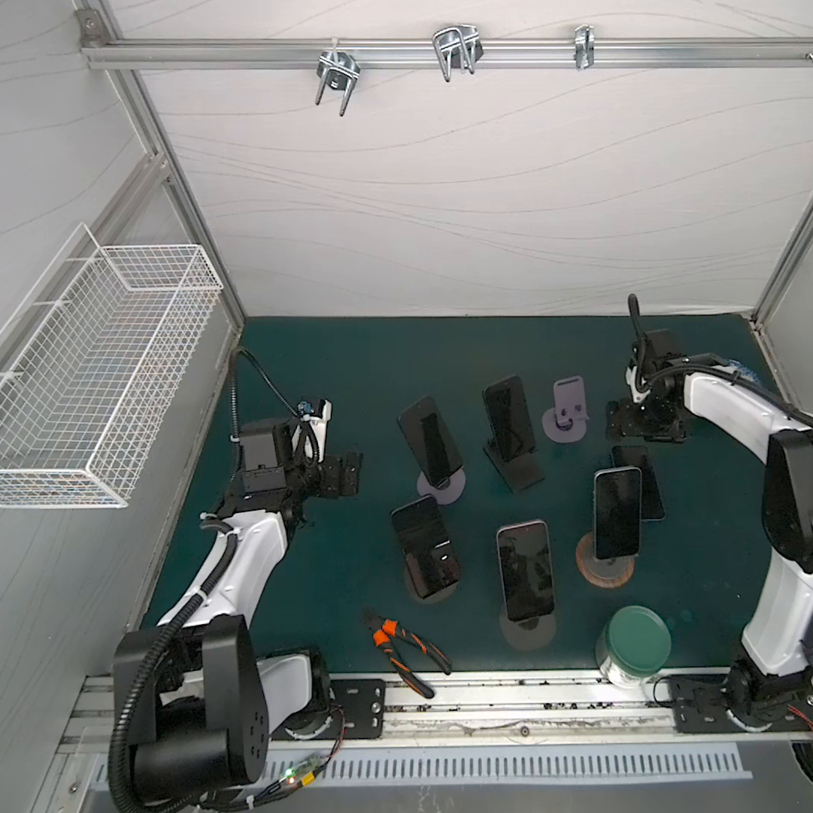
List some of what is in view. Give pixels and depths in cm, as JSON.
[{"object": "green lid jar", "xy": [635, 639], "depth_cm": 71.4}, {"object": "lilac phone stand", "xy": [566, 422], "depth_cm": 100.7}, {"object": "white slotted cable duct", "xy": [651, 761], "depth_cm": 72.1}, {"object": "orange black pliers", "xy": [386, 632], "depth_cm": 81.0}, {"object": "black square phone stand", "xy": [520, 467], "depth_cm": 99.3}]
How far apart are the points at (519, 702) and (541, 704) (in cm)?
3.1
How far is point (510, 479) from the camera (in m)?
0.982
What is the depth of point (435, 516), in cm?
79.8
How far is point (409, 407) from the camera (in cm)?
87.2
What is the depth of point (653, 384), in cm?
74.4
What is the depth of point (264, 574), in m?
0.560
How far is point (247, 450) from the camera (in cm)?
67.5
